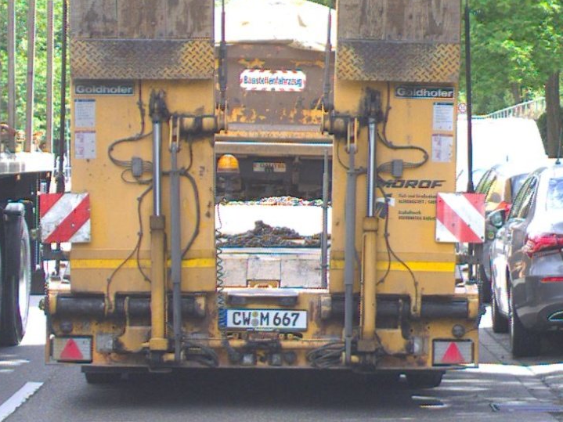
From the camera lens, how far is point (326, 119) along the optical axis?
2627 cm

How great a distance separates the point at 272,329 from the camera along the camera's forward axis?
1538cm

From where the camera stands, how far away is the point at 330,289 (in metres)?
15.7

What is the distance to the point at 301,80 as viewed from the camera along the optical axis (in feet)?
86.2

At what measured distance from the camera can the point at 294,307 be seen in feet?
50.3

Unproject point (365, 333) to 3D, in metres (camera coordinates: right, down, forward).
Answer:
(0.48, 0.70, 15.33)

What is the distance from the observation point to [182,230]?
15.1 meters

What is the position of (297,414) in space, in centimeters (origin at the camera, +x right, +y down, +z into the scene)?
(10, 120, 1596)

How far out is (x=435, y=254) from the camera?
49.9 ft

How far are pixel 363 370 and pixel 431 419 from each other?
75 centimetres

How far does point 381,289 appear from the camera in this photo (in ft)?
49.7

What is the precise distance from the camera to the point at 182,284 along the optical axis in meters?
15.1

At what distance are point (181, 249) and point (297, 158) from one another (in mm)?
11669

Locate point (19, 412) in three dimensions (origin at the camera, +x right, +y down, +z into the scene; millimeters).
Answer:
(-1517, 1162, 15595)
